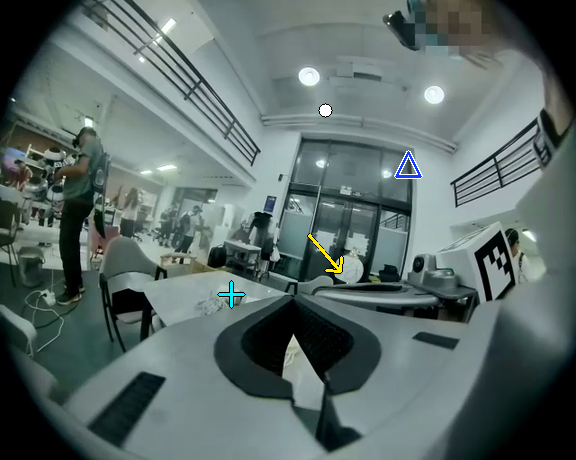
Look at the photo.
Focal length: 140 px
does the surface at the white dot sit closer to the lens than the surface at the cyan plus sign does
No.
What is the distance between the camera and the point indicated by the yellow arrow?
1.8 feet.
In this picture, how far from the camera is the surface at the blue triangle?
10.2 feet.
